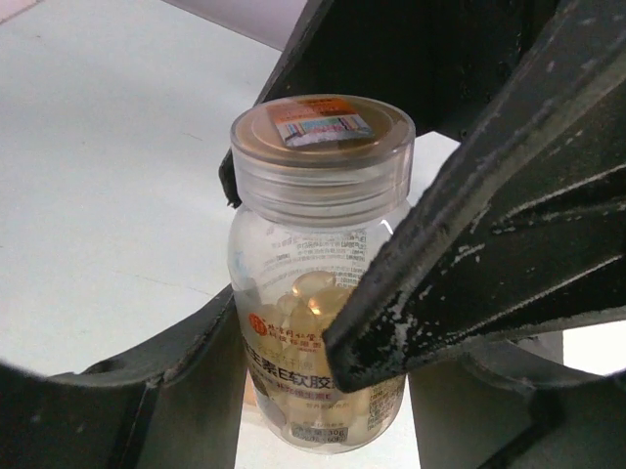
From the lens, the spot at <114, 215> is about 466 mm away.
From the lens, the spot at <226, 138> is about 562 mm away.
From the lens, the spot at <605, 194> is about 65 mm away.
From the lens, the spot at <514, 57> is about 112 mm away.
From the lens, the spot at <411, 295> is about 64 mm away.
